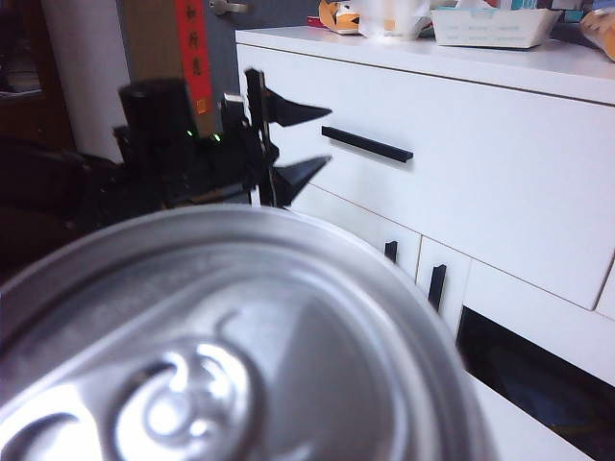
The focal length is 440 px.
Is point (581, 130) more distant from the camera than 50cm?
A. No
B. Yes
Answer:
A. No
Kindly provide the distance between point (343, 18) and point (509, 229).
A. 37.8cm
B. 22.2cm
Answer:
A. 37.8cm
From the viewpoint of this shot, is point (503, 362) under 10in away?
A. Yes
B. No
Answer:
B. No
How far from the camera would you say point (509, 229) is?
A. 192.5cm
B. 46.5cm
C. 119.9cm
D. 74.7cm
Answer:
B. 46.5cm
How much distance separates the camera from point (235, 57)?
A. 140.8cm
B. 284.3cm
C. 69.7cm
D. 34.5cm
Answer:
A. 140.8cm
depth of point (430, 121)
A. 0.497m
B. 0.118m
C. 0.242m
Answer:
A. 0.497m
